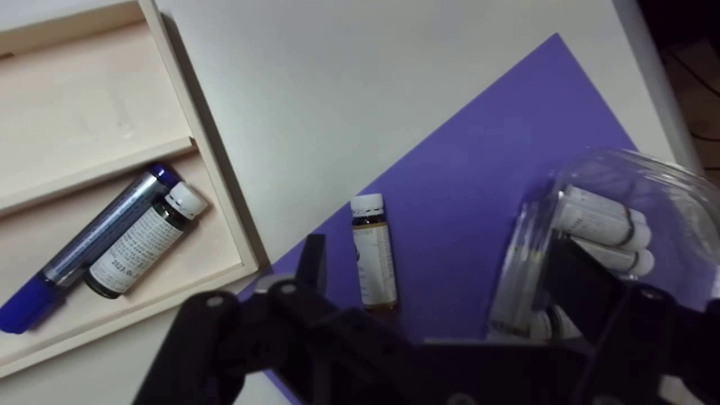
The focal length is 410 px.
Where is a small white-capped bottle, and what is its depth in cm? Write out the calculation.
Location: (374, 259)
Opposite edges: (365, 195), (380, 307)
Apparent size = sqrt((380 - 365)^2 + (307 - 195)^2) = 113 px
Real size: about 7.5 cm
Depth = focal length * real size / apparent size = 410 * 7.5 / 113 = 27.2 cm
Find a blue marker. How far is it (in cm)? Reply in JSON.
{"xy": [90, 230], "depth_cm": 24.0}
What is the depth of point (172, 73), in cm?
25.4
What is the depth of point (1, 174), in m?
0.24
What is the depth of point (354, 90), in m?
0.29
